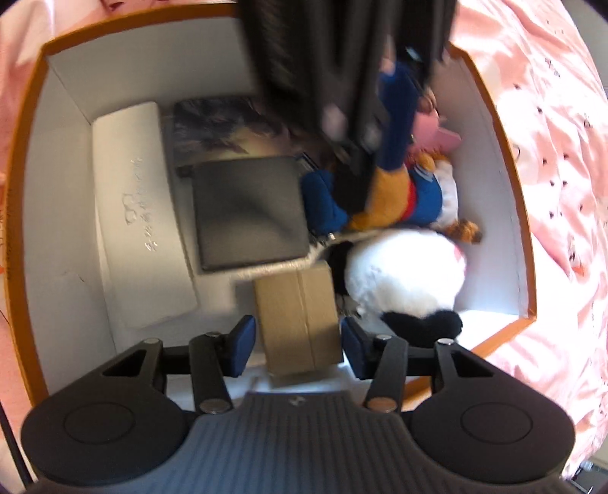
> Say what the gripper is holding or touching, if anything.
Possibly a small tan box between its fingertips
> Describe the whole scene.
A black gripper reaches into a white, angular container with a brown-orange rim. Inside are a few box-like items and some soft toys, and the container rests on pink patterned fabric.
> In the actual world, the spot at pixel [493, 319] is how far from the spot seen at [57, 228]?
Measured point to point, the spot at pixel [493, 319] and the spot seen at [57, 228] are 29.6 centimeters apart.
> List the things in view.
Black gripper, open container, white box, dark square item, tan box, dark patterned item, soft toys, pink patterned fabric
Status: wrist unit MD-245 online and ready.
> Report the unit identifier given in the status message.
The unit identifier is MD-245.
